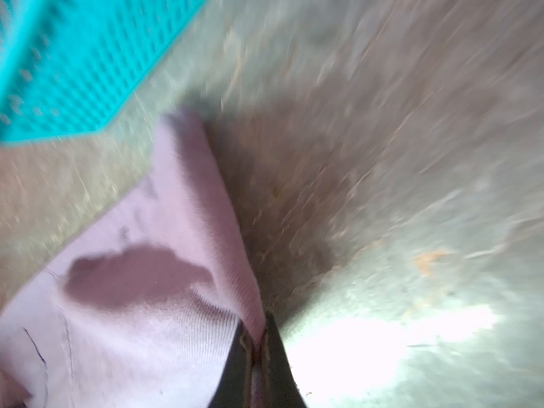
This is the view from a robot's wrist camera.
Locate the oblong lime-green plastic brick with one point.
The camera can't see the oblong lime-green plastic brick from here.
